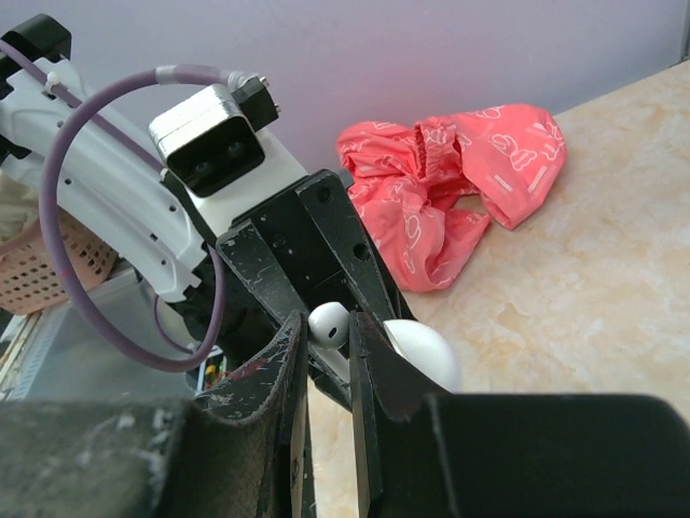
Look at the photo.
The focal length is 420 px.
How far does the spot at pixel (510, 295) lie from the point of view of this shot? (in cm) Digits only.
47.2
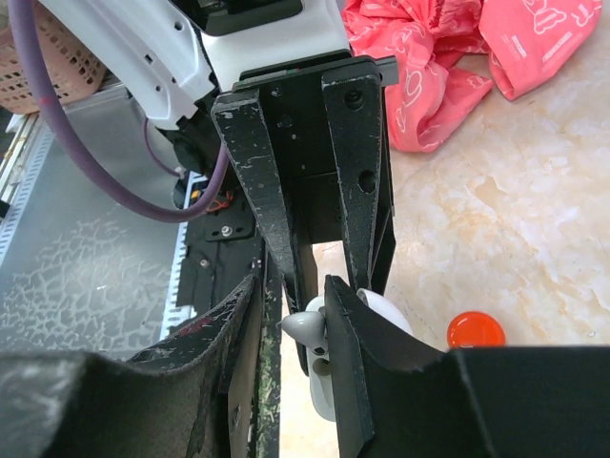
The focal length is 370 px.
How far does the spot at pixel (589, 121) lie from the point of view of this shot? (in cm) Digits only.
41.2
